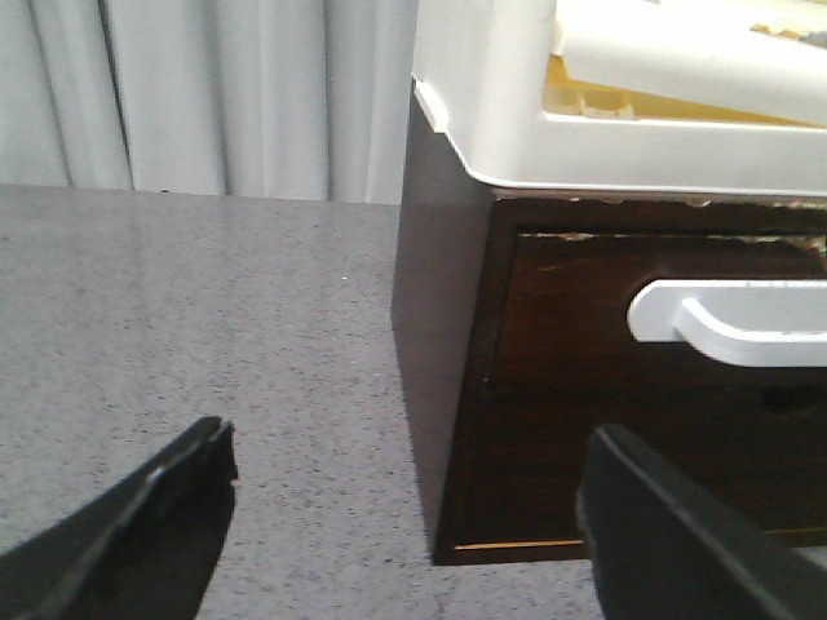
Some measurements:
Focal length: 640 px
Operator: If the photo were rotated 180 degrees, which side would the drawer at pixel 583,323 end up on, left or right?
Robot: left
Operator: Hit the drawer at pixel 583,323 sideways toward the farthest side edge of the frame. Which way is that, right or left?
Robot: left
